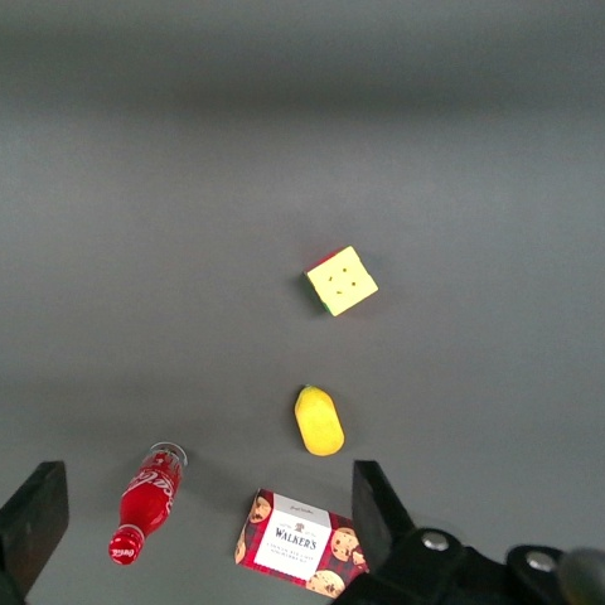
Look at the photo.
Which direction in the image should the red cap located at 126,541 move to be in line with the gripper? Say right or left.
right

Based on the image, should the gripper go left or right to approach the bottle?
left

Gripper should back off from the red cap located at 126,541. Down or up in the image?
up

